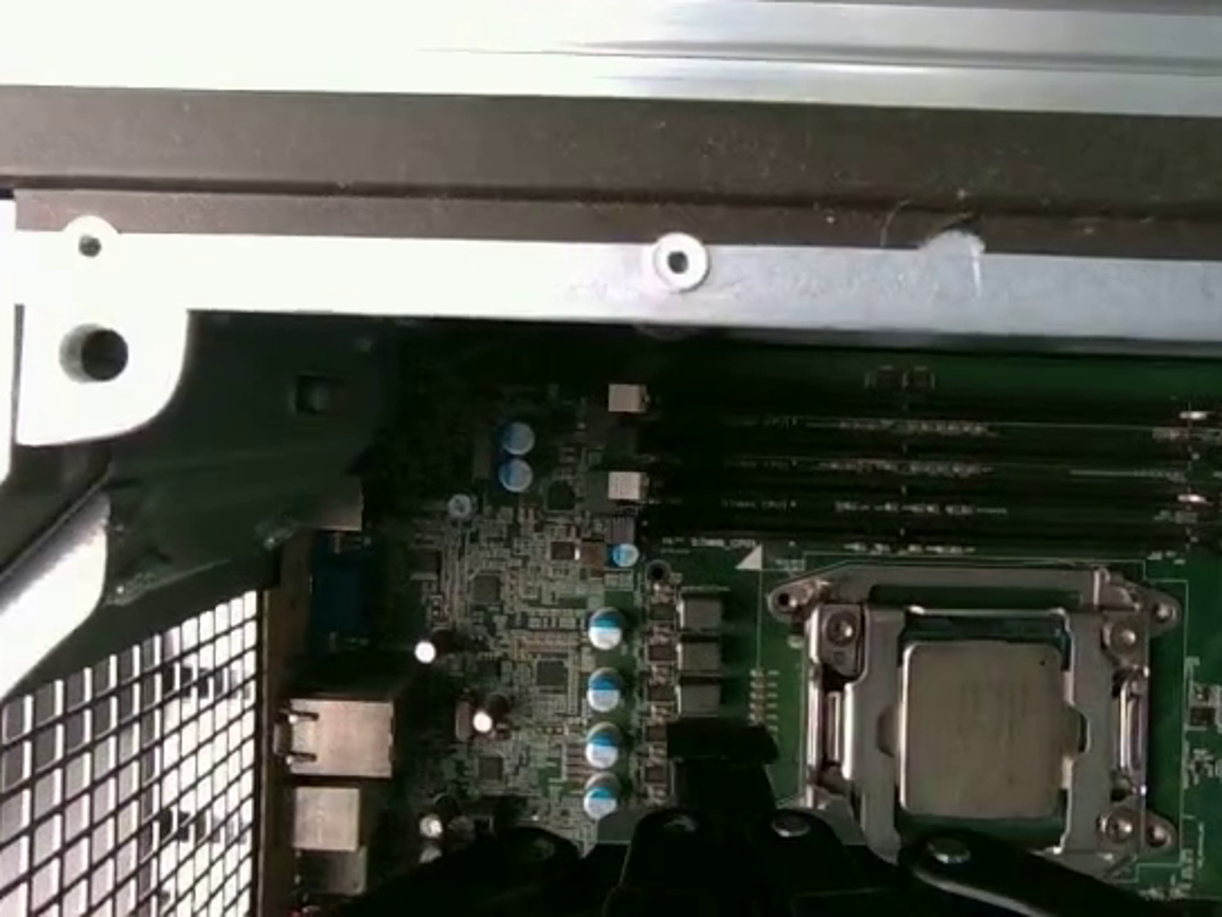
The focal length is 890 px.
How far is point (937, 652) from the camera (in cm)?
21.4
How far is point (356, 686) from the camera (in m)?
0.201
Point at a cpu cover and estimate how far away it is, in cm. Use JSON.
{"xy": [987, 614], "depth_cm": 21.9}
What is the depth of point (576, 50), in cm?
24.7
